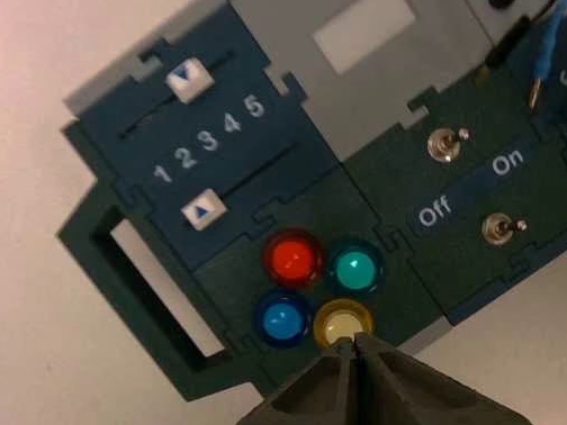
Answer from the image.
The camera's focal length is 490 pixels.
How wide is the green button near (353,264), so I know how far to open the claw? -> My estimate is 2.1 centimetres.
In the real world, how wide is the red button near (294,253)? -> roughly 3.1 centimetres
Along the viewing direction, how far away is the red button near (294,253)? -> Roughly 25.3 centimetres.
